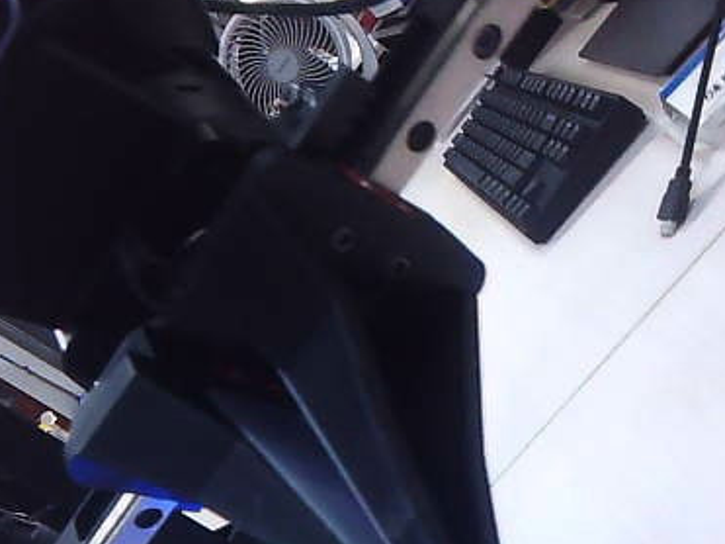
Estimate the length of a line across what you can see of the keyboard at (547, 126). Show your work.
Actual span ≈ 13.8 cm
Opposite edges: (487, 201), (581, 86)
Apparent span = √((581 − 487)² + (201 − 86)²) = 149 px
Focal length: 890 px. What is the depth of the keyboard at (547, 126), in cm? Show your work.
Distance = focal length × actual span / apparent span = 890 × 13.8 / 149 = 82.4 cm
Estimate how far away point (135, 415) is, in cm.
16.3
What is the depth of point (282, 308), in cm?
15.4
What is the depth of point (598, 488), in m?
0.525
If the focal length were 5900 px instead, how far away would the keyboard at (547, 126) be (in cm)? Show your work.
Distance = focal length × actual span / apparent span = 5900 × 13.8 / 149 = 546.4 cm
